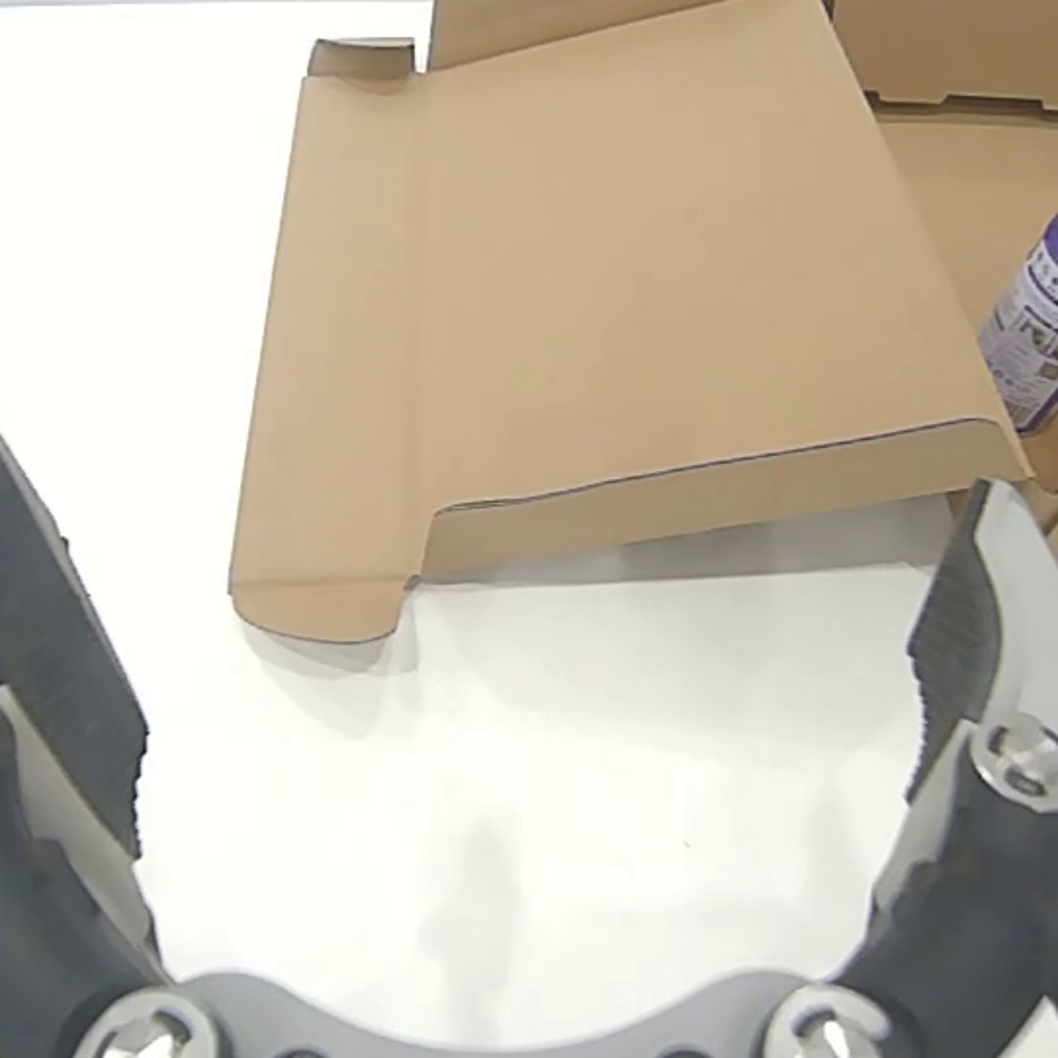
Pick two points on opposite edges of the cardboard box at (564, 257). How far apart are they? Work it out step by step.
Physical size ~ 26.8 cm
Edges: (265, 332), (897, 174)
Size in the image = sqrt((897 - 265)**2 + (332 - 174)**2) = 651 px
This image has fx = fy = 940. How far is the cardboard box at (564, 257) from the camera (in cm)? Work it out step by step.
Depth = focal length * physical size / size in the image = 940 * 26.8 / 651 = 38.7 cm
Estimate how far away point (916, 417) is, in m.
0.313
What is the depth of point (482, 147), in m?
0.453
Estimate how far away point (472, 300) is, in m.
0.395
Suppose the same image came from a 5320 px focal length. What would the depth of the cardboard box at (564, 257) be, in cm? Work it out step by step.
Depth = focal length * physical size / size in the image = 5320 * 26.8 / 651 = 219.0 cm
